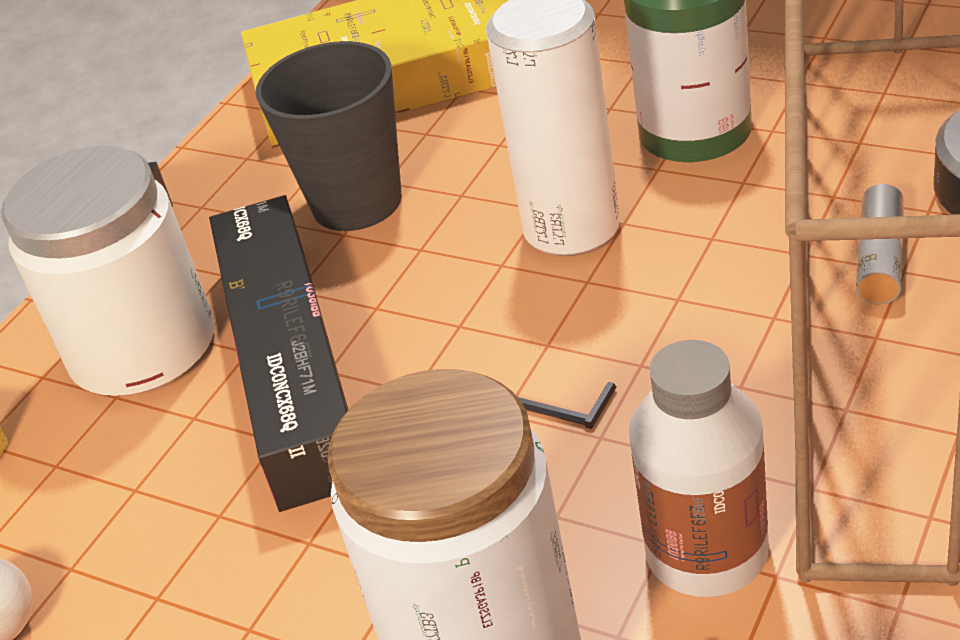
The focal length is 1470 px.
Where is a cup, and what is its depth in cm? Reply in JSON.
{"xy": [340, 142], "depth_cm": 78.1}
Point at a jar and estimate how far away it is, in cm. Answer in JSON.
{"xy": [450, 512], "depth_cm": 46.6}
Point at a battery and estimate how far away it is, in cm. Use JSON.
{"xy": [880, 253], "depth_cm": 71.2}
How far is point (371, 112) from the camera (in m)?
0.779
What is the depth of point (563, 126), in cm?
72.3
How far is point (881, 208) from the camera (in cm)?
73.7
